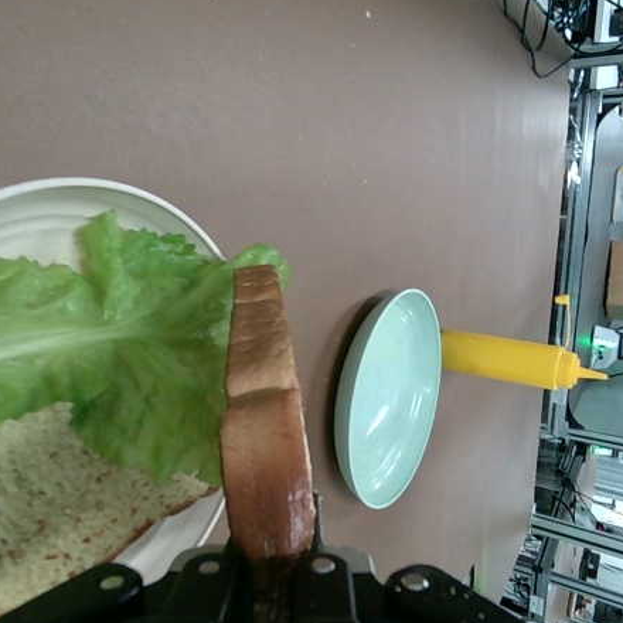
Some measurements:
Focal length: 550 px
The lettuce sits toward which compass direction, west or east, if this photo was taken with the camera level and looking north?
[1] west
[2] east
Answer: 1
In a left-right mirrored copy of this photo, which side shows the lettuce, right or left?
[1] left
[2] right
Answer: 2
